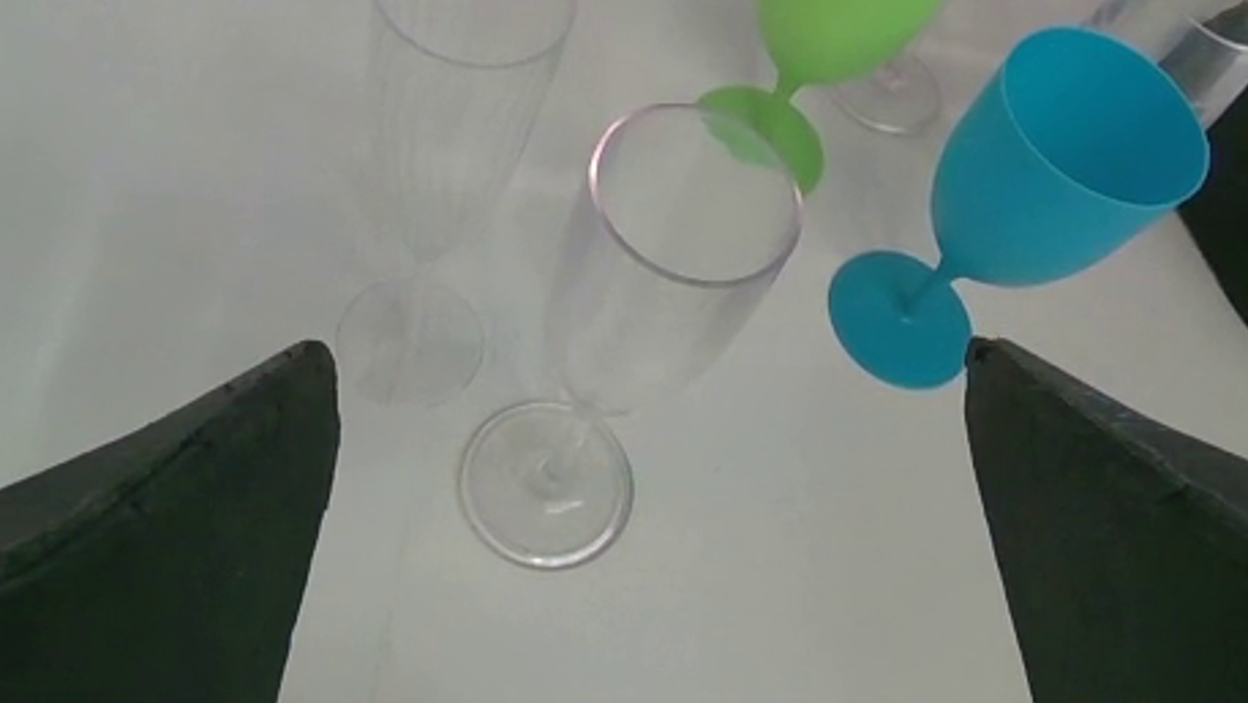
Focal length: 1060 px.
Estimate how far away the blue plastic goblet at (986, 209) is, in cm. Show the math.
Physical size ≈ 18.3 cm
Opposite edges: (835, 326), (1163, 74)
Apparent size = sqrt((1163 - 835)^2 + (326 - 74)^2) = 414 px
Depth = focal length * physical size / apparent size = 1060 * 18.3 / 414 = 46.9 cm
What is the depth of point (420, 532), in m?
0.404
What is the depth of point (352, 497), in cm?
40.4
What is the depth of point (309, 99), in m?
0.497
